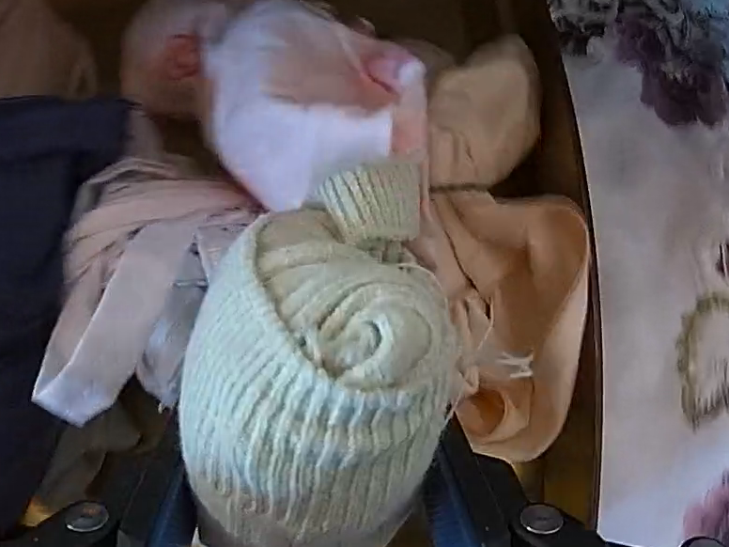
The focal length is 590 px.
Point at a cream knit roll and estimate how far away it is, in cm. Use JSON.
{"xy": [322, 346], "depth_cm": 8.4}
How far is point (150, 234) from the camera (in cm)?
10.5
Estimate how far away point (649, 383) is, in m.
0.14
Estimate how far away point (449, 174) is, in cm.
13.2
